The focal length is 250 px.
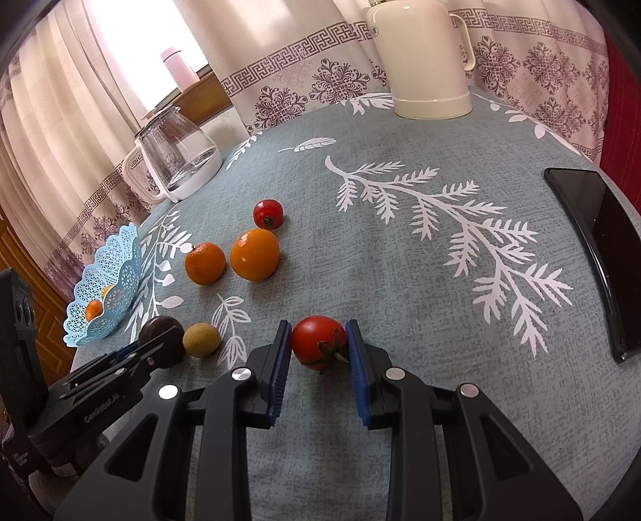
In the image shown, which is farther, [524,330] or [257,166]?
[257,166]

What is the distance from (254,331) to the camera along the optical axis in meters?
0.157

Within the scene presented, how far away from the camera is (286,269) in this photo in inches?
7.26

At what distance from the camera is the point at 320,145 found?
313mm

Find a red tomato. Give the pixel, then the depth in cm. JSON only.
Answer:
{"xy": [319, 341], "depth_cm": 10.8}

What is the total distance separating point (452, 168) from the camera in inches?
7.31

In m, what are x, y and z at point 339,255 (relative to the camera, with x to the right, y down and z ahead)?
(0.015, -0.006, 0.171)

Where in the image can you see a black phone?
(593, 249)

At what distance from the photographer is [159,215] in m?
0.452

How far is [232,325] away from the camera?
6.66 inches

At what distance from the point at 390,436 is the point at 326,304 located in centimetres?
8.6

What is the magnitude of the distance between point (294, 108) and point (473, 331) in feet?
1.956

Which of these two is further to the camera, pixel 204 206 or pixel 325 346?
pixel 204 206

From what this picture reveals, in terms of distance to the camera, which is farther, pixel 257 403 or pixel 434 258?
pixel 434 258

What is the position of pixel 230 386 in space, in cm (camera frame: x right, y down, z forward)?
(-2.8, 3.9, 6.8)

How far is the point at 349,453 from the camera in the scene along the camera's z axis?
0.289 feet

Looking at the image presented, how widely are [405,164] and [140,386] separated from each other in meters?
0.274

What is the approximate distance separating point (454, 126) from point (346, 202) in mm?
186

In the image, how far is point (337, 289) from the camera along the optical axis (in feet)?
0.503
